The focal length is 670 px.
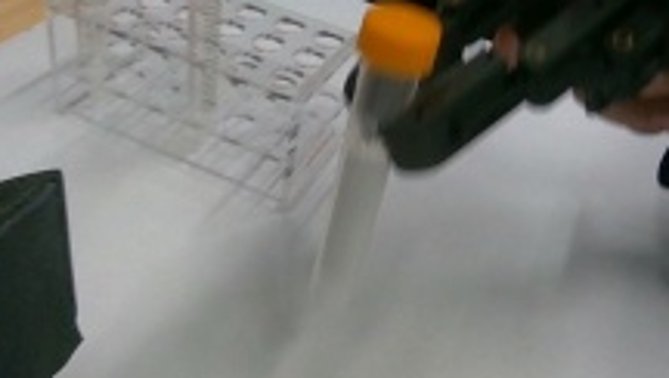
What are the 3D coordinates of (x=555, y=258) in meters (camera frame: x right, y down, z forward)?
(0.118, 0.037, 0.363)

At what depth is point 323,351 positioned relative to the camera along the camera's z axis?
0.295 meters

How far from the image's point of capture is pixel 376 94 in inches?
7.19

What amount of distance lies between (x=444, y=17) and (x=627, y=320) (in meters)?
0.203

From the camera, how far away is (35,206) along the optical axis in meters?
0.078

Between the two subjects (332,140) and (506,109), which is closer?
(506,109)

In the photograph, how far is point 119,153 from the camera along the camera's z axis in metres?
0.373

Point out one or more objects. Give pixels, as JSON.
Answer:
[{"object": "clear plastic rack", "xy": [202, 91]}]

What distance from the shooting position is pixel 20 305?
0.250ft

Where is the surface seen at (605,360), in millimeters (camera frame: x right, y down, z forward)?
(125, 80, 316)

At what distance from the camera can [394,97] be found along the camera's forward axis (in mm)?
183

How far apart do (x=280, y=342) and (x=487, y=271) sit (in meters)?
0.118

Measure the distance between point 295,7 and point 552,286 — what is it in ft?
1.019

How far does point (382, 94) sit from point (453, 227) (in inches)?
7.85

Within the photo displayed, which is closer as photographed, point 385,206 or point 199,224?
point 199,224

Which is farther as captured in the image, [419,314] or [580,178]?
[580,178]

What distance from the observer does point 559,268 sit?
1.174 ft

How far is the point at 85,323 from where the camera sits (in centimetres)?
28.6
